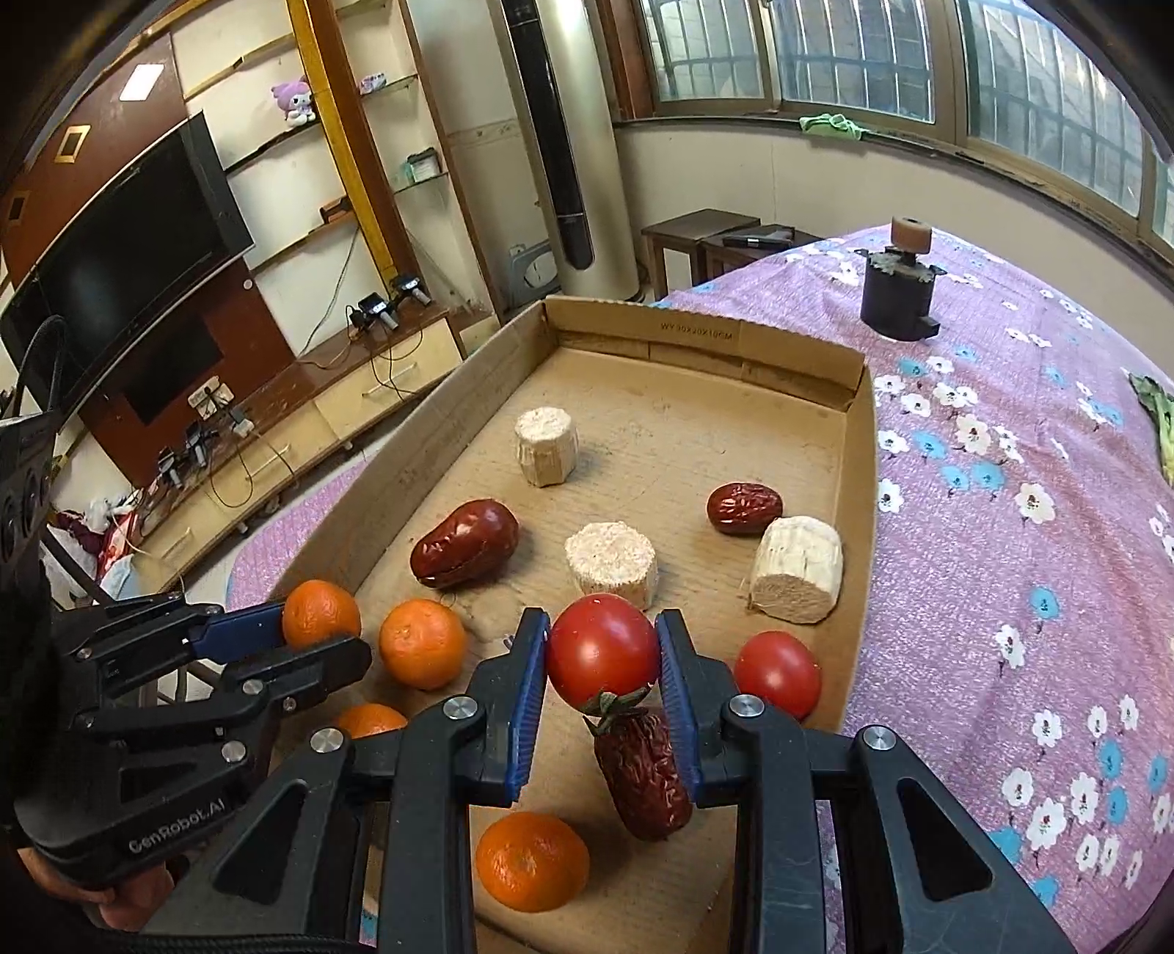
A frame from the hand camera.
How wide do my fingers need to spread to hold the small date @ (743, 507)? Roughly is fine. Approximately 23mm.
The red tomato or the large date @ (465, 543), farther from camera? The large date.
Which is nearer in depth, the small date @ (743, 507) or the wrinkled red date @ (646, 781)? The wrinkled red date.
